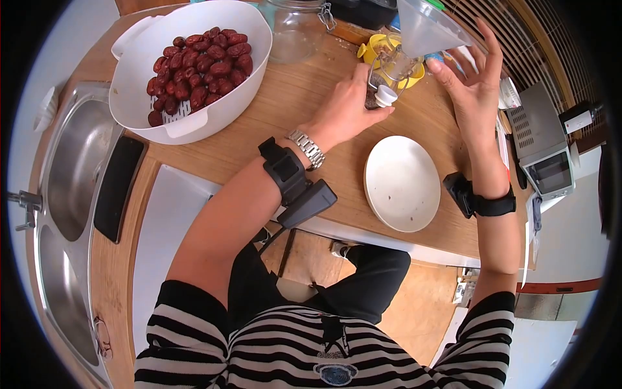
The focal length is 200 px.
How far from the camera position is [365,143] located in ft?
0.994

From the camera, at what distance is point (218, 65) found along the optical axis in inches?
8.95

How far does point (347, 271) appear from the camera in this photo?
1.021m

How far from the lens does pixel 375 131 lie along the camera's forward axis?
0.311 metres

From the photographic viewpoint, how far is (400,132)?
1.060 feet

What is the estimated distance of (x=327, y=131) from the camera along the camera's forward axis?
0.216 metres

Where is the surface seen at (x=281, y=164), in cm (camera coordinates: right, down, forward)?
(-3.0, -2.5, 20.3)

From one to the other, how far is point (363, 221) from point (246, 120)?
0.727 ft

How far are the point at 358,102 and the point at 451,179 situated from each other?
0.162 meters

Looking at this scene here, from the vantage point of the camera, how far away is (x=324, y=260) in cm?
98.7

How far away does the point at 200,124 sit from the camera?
0.160 metres

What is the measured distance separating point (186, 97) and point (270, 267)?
34.03 inches

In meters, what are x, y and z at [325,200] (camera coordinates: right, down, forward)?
(0.016, 0.013, 0.224)

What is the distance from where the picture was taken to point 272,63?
293 mm

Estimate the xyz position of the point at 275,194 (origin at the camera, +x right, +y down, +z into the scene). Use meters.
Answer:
(-0.037, 0.007, 0.214)
